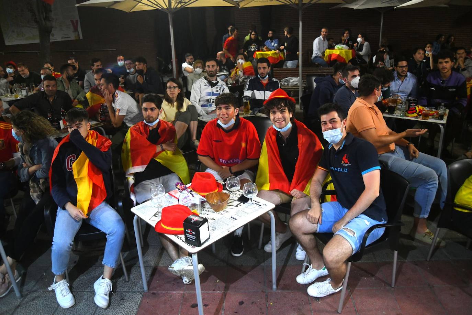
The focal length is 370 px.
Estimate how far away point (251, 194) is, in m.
2.707
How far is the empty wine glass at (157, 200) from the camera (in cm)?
273.6
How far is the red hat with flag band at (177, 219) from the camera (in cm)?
239.3
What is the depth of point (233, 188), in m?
2.842
